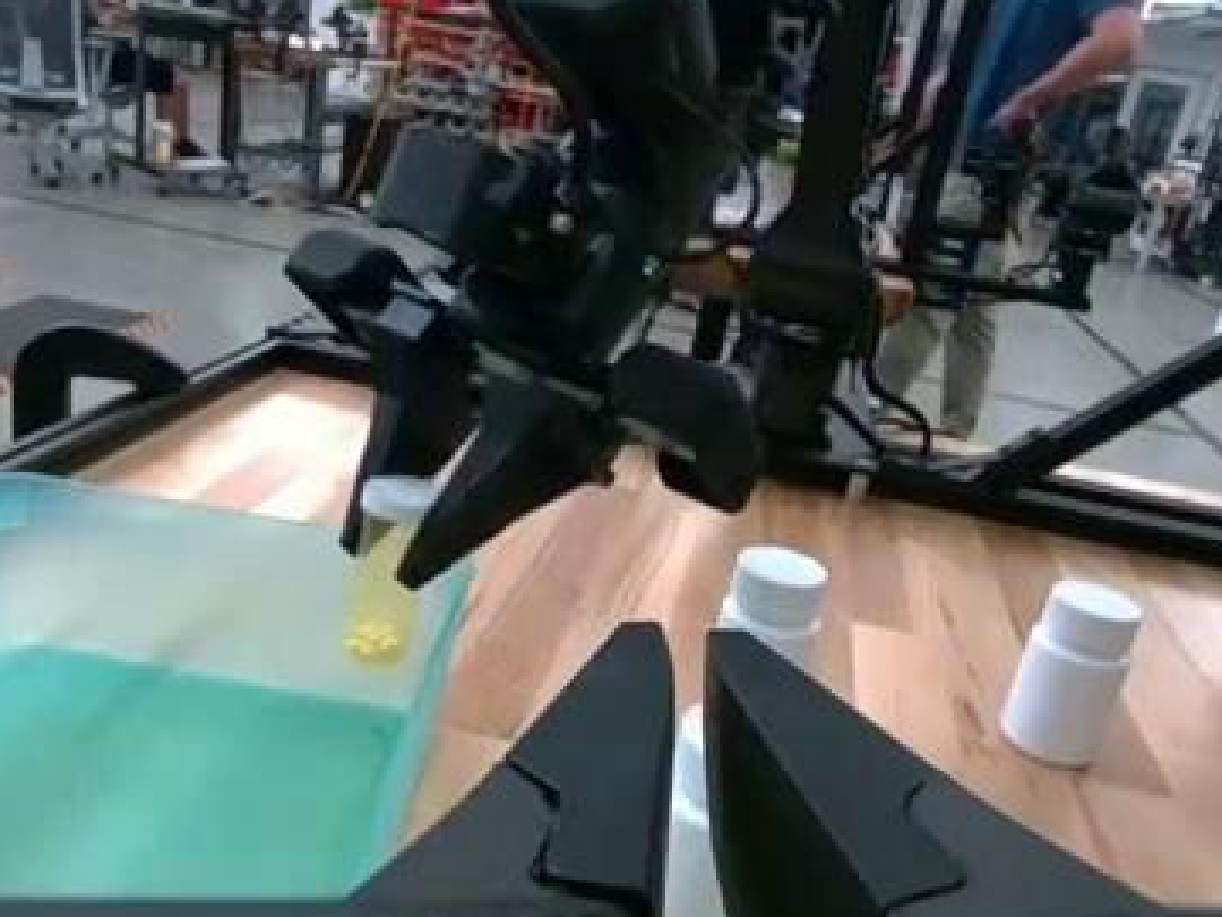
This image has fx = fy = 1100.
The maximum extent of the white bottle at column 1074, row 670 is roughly 7.9 cm.
